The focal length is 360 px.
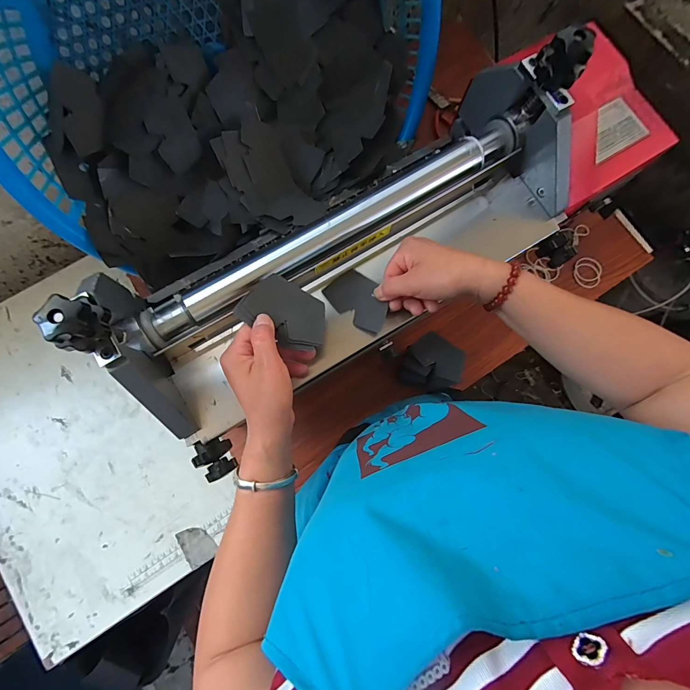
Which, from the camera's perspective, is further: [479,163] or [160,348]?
[479,163]

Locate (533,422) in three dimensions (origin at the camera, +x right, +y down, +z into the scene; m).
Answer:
(0.127, 0.053, 0.248)

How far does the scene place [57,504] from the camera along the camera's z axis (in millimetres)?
541

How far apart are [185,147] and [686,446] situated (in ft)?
1.893

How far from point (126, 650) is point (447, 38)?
1.266 m

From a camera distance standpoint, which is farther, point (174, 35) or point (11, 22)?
point (174, 35)

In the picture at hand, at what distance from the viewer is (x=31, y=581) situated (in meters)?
0.518

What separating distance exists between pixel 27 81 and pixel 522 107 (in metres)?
0.554

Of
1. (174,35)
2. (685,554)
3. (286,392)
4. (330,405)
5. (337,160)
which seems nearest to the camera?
(685,554)

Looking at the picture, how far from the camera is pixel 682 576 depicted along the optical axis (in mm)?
148

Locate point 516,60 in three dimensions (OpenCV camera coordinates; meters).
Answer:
(0.186, -0.310, 0.403)

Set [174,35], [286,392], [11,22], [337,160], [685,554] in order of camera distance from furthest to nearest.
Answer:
1. [337,160]
2. [174,35]
3. [11,22]
4. [286,392]
5. [685,554]

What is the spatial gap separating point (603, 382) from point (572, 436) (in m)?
0.157

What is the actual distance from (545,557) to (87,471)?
642mm

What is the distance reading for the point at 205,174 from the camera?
19.80 inches

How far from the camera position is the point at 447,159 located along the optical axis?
42.6 centimetres

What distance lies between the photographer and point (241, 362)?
32.4 cm

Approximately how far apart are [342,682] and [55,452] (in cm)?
60.7

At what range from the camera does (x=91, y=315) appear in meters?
0.292

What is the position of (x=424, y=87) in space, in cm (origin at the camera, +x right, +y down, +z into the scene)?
(11.3, -37.0, 52.8)

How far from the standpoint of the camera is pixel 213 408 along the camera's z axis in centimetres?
39.7

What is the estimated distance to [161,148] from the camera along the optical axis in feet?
1.511

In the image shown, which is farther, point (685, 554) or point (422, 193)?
point (422, 193)
